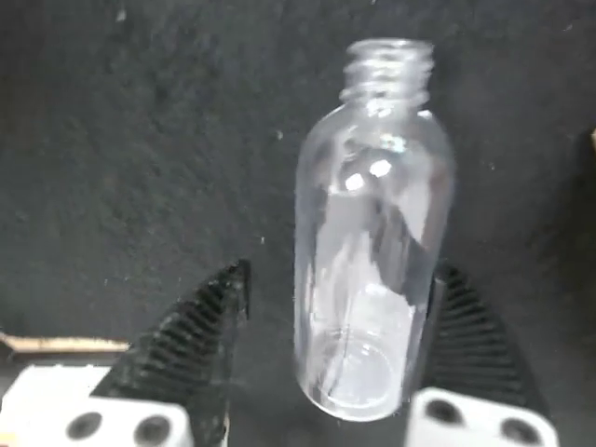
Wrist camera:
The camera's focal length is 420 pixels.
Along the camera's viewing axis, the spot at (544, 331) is 16.9 cm out.
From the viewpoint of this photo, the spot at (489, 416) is 7.6 cm away.
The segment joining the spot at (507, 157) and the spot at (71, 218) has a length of 15.1 cm.
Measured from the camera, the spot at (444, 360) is 9.0 cm away.
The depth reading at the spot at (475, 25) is 11.6 cm.
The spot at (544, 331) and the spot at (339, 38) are 13.9 cm apart.
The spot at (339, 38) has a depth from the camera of 11.9 cm.
